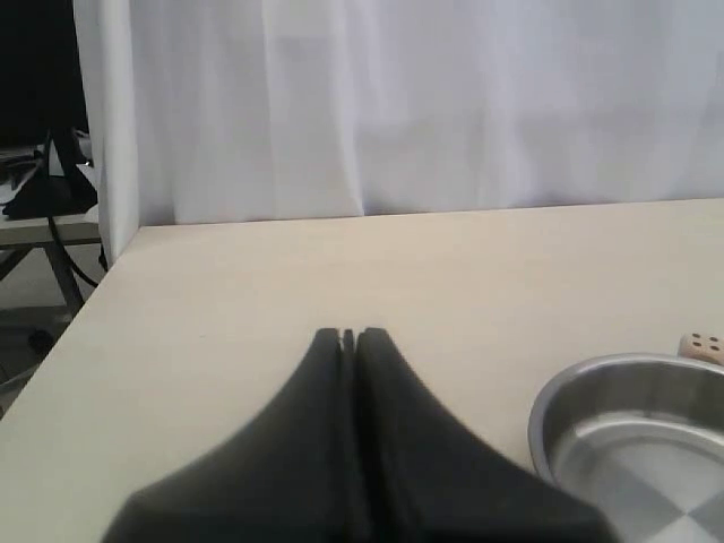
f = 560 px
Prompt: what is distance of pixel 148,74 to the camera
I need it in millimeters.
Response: 637 mm

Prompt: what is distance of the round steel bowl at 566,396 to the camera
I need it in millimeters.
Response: 363 mm

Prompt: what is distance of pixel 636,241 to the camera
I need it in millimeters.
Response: 608 mm

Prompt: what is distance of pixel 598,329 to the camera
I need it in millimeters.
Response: 471 mm

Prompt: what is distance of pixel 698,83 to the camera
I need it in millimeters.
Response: 657 mm

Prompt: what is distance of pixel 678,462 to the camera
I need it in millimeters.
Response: 344 mm

